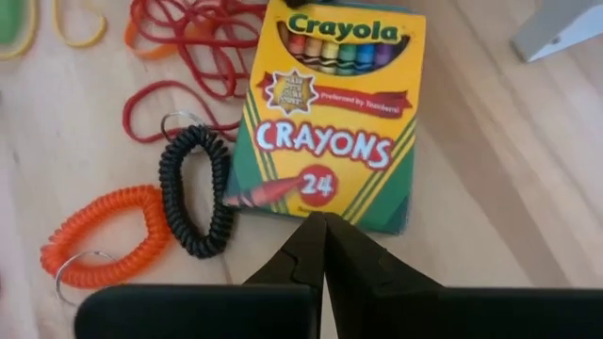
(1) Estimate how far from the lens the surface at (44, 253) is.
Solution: Looks like 0.142 metres.
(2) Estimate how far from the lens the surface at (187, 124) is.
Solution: Looks like 0.159 metres.
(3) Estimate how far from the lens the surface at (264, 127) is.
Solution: Looks like 0.127 metres.
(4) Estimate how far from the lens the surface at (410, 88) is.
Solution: Looks like 0.127 metres.
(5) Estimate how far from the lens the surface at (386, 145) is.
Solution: Looks like 0.122 metres.
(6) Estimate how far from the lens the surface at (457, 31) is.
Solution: Looks like 0.163 metres.
